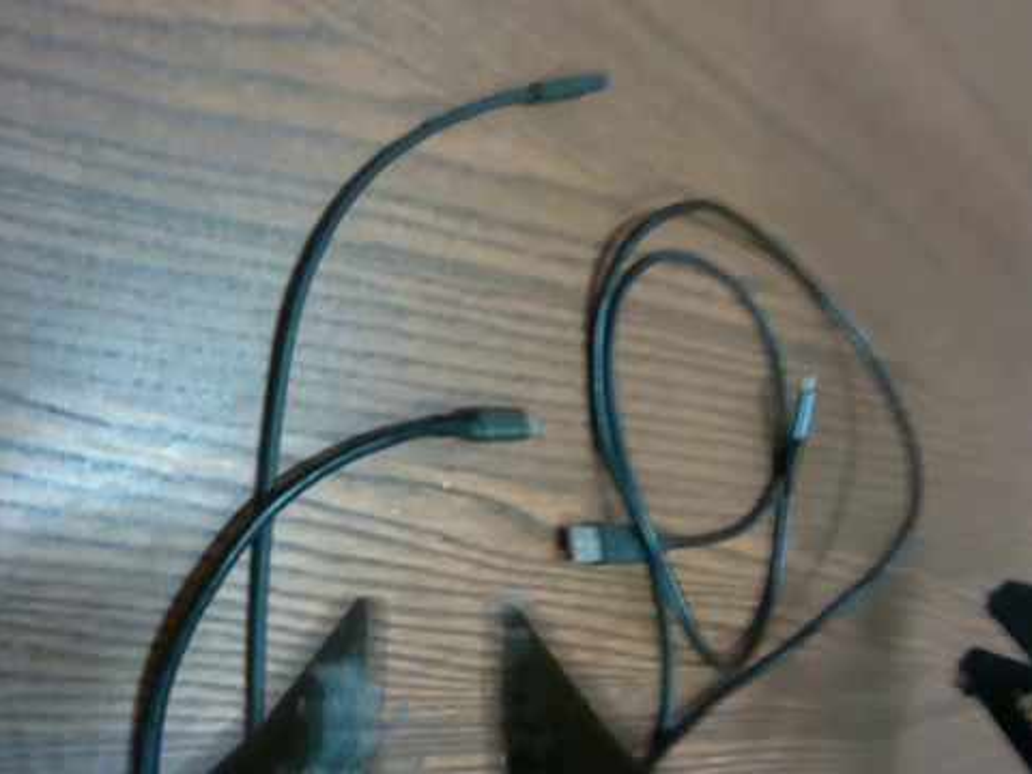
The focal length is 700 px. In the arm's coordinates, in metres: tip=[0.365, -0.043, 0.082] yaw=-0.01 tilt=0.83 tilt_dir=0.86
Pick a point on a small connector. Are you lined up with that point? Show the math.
Small connector: pixel (568, 87)
Spot straight below the gripper: (222, 569)
Offset right in the picture ≈ 0.113 m
Offset up in the picture ≈ 0.162 m
Picture right, in the arm's axes = (cos(yaw), sin(yaw)) = (cos(-0.01), sin(-0.01)) = (1.000, -0.010)
Picture up, in the arm's axes = (-sin(yaw), cos(yaw)) = (0.010, 1.000)
Move = offset right · picture right + offset up · picture up = 0.113 · (1.000, -0.010) + 0.162 · (0.010, 1.000) = (0.115, 0.161) m
Target = tip + move = (0.365, -0.043) + (0.115, 0.161) = (0.480, 0.118) m
Distance to move = √(0.115² + 0.161²) = 0.198 m
Lined up (within 0.02 m)? 0.198 ≥ 0.02, so no
